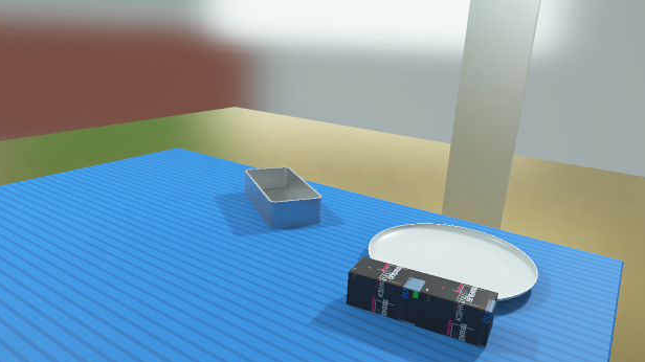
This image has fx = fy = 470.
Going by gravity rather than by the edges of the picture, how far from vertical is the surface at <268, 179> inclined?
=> approx. 0°
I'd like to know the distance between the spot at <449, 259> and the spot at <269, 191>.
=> approx. 14.3 in
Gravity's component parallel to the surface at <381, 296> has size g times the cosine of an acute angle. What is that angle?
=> approx. 0°
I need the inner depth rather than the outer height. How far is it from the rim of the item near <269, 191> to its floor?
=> approx. 1.5 in
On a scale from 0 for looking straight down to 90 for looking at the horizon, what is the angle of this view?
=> approx. 72°
